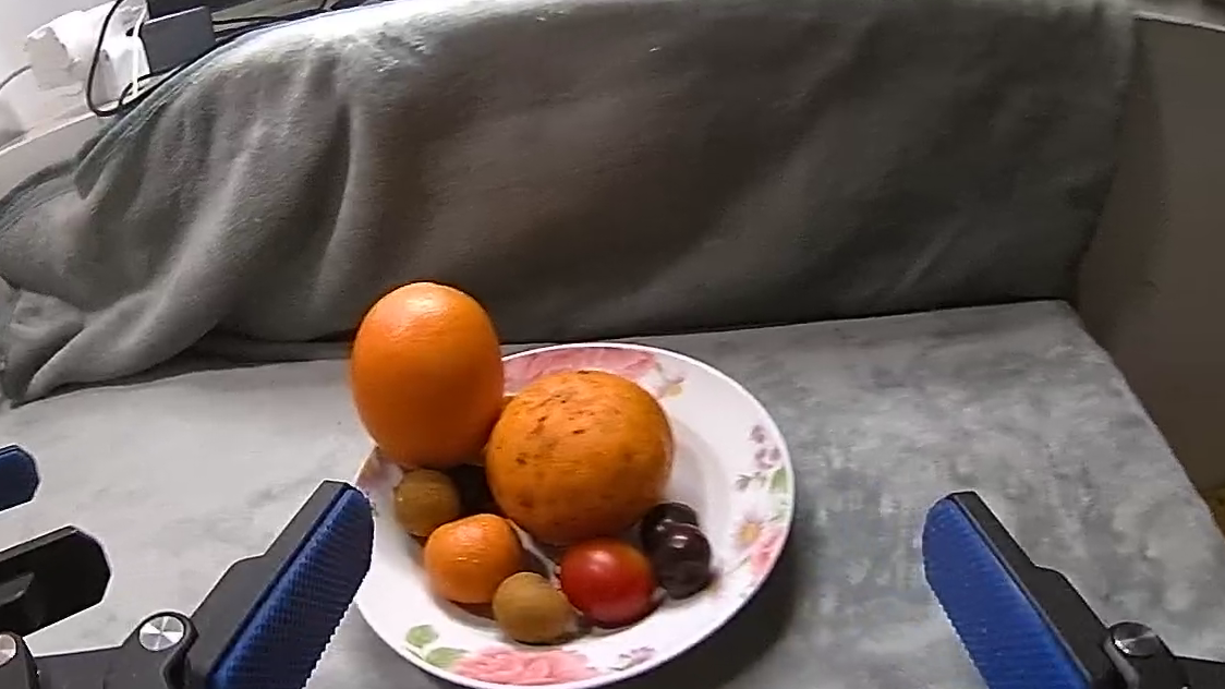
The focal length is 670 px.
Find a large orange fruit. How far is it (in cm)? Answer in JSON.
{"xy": [422, 369], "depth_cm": 24.0}
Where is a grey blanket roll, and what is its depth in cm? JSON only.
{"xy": [610, 153], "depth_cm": 32.5}
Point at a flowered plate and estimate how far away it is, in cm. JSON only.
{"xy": [731, 458], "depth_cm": 26.7}
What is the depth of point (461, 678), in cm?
18.0
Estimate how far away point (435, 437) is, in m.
0.246
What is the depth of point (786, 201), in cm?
33.7
